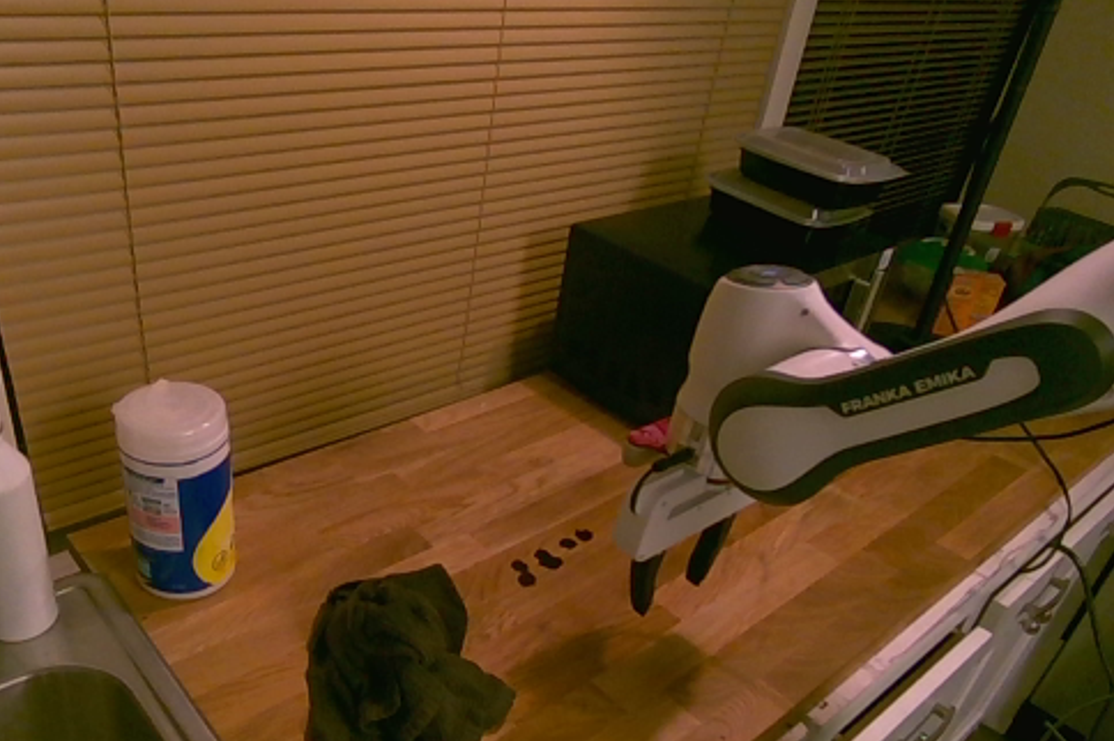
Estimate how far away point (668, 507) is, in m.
0.795
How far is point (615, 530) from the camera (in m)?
0.820
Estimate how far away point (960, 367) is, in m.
0.556
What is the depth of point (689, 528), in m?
0.839
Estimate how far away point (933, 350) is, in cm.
57.0
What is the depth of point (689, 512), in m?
0.824
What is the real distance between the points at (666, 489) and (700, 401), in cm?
8.0
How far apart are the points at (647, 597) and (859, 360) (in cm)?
30.5
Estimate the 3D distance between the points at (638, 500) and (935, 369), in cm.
27.3
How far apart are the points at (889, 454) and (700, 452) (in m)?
0.201
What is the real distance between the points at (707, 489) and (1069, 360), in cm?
33.7
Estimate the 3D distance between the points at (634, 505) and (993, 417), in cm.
29.4
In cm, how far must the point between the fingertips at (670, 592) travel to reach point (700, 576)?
4.0
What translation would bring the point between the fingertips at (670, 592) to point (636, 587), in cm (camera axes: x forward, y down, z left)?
-3.8, -1.0, 4.4
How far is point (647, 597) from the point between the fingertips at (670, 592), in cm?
5.9
